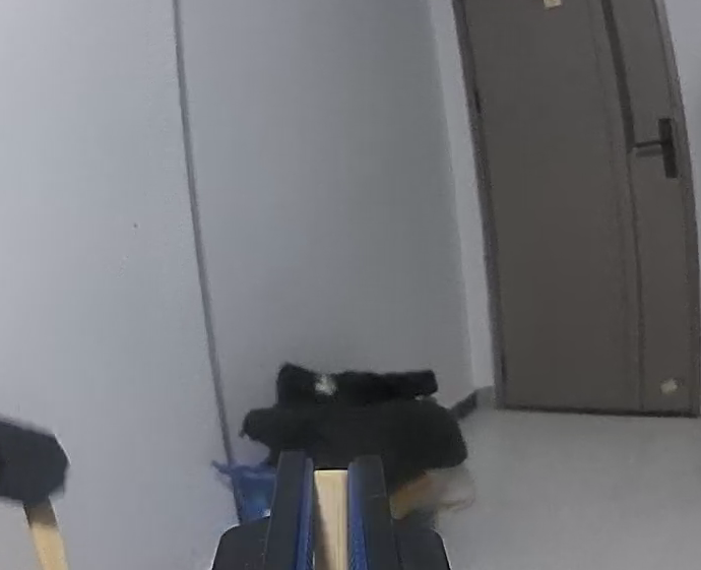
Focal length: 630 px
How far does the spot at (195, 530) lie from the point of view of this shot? 1251 millimeters
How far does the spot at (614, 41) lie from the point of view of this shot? 2077 millimeters
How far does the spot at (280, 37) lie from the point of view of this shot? 1596 millimeters
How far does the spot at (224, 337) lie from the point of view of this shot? 1379 millimeters
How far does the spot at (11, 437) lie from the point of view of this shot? 127 millimeters
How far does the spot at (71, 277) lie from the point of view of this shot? 1057 millimeters
